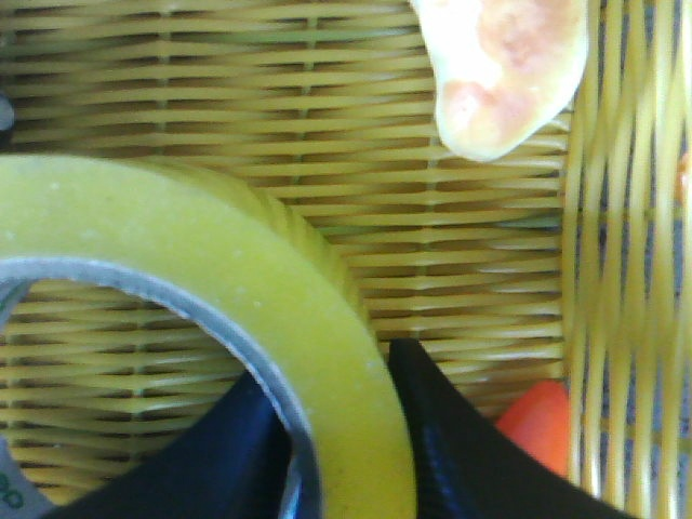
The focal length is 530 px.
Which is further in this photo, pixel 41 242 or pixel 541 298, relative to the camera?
pixel 541 298

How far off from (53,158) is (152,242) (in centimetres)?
1.6

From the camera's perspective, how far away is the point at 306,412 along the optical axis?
0.251ft

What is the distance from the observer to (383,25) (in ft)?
0.41

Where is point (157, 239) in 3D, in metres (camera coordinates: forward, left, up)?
(0.072, 0.025, 0.001)

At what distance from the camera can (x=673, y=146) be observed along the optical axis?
0.11m

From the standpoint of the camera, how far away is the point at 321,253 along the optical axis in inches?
3.97

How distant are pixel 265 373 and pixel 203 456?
1.3 cm

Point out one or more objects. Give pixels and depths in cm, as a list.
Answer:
- tape (217, 261): 7.3 cm

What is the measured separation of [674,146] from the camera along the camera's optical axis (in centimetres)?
10.7

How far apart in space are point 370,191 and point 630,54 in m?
0.06

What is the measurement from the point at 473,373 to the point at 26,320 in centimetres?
11.2

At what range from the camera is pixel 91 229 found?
0.232ft

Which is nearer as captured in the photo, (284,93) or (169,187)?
(169,187)

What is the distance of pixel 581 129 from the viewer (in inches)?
4.93

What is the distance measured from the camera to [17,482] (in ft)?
0.45

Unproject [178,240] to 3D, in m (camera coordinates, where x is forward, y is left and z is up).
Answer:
(0.072, 0.022, 0.001)
